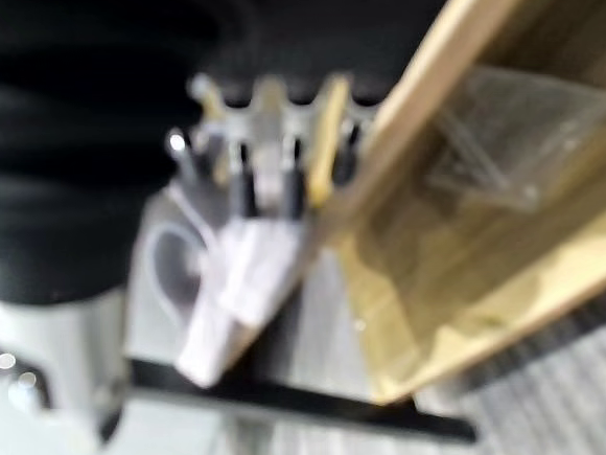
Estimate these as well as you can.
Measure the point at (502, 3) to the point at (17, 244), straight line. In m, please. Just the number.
0.162
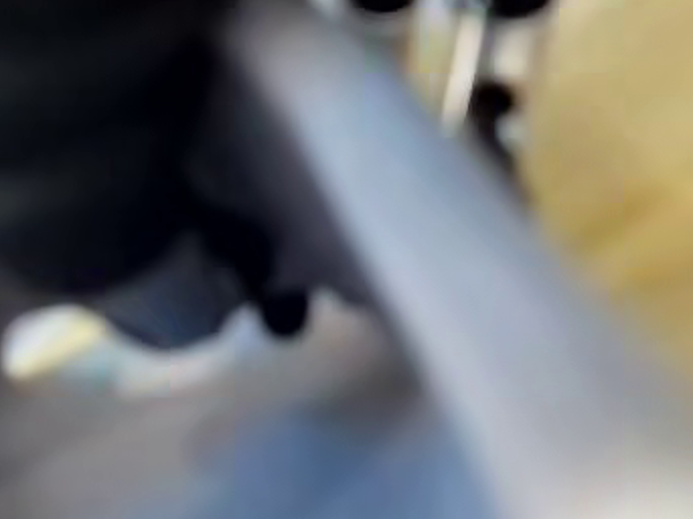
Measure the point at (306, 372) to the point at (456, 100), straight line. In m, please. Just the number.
0.076
